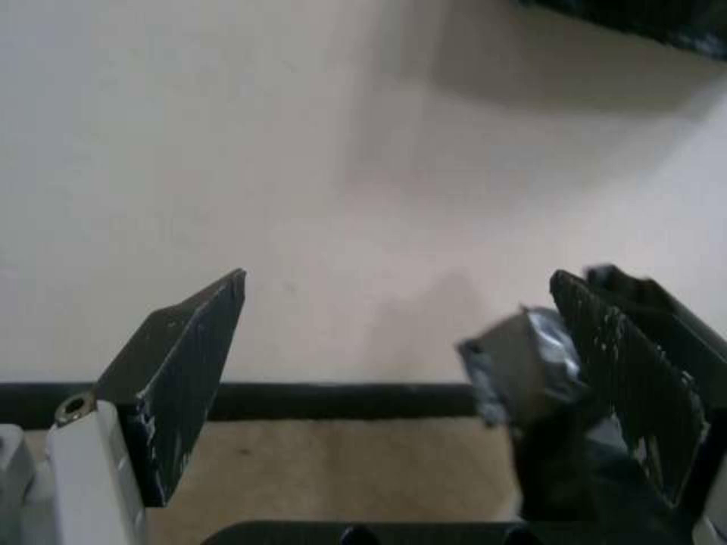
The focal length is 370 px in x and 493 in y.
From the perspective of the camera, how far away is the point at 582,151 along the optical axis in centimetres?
32.0

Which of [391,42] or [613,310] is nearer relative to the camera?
[613,310]

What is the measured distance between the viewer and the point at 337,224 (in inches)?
12.24

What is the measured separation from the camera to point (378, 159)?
284 mm

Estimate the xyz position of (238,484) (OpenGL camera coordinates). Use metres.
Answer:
(-0.136, -0.171, -0.396)

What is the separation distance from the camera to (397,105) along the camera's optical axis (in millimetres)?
263

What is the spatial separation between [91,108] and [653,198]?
481 millimetres

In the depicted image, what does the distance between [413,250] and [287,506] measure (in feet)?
0.817

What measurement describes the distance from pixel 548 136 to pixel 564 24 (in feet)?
0.208

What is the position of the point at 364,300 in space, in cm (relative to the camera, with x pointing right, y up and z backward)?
(0.0, -2.0, -37.0)

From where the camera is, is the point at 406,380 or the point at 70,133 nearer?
the point at 70,133

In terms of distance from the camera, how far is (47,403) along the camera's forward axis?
349 millimetres

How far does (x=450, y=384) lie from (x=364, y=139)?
31.1 centimetres

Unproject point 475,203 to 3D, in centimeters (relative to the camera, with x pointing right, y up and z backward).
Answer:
(9.9, 4.6, -32.8)

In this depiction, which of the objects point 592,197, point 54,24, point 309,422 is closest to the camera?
point 54,24

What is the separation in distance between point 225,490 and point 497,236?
0.341 metres

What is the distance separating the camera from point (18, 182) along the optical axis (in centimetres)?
23.9

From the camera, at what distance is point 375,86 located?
252 millimetres

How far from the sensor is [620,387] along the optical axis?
0.301ft

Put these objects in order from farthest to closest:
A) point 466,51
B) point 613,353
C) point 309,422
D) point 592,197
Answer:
point 309,422
point 592,197
point 466,51
point 613,353

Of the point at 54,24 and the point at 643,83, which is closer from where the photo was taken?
the point at 54,24

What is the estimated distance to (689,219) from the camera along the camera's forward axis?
39.8 centimetres

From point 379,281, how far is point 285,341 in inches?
4.25
